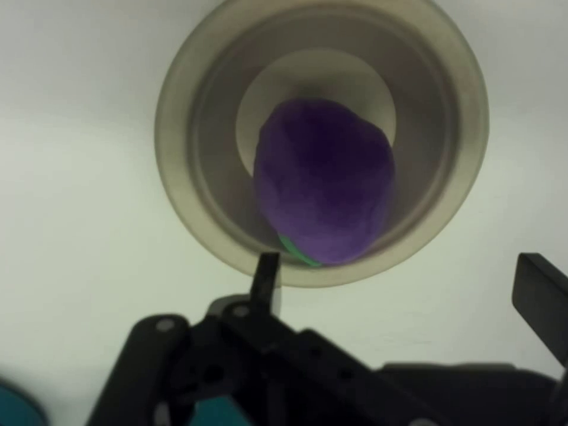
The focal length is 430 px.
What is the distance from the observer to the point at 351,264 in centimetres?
24.5

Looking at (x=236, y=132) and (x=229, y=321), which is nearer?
(x=229, y=321)

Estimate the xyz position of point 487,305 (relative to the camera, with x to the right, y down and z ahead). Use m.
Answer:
(0.150, 0.068, 0.311)

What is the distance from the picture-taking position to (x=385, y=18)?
0.187 meters

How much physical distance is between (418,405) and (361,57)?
18.6 cm

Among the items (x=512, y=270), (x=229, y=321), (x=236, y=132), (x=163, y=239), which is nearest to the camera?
(x=229, y=321)

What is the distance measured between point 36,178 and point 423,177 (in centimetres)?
20.9

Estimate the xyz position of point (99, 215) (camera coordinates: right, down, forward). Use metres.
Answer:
(-0.106, 0.001, 0.258)

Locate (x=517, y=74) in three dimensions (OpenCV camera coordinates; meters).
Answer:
(0.130, -0.077, 0.234)

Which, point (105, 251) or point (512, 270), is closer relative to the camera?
point (105, 251)

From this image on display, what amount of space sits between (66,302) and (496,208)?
0.282 metres

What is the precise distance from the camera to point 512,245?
0.944ft

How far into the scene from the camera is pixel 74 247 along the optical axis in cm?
26.6

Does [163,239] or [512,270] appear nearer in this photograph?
[163,239]

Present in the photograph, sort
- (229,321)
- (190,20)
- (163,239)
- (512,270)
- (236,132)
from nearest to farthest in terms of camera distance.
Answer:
(229,321) < (190,20) < (236,132) < (163,239) < (512,270)

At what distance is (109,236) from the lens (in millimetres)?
265

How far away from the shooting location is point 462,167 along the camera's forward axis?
215mm

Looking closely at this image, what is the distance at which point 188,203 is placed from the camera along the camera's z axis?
0.215m

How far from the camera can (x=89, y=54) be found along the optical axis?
21.8 cm

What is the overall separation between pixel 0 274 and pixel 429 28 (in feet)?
0.900

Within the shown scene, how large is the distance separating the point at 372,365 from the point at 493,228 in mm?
139

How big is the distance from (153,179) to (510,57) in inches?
8.18

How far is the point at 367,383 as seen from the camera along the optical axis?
8.1 centimetres
